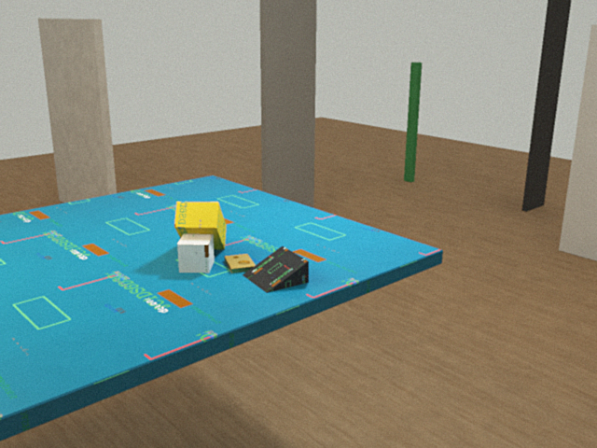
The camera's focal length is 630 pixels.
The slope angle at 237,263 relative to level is 5°.
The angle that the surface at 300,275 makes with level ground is 90°.
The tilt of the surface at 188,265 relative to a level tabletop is 90°.
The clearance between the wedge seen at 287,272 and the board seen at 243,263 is 0.5 cm.
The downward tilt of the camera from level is 18°.
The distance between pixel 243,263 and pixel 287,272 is 11.4 cm.
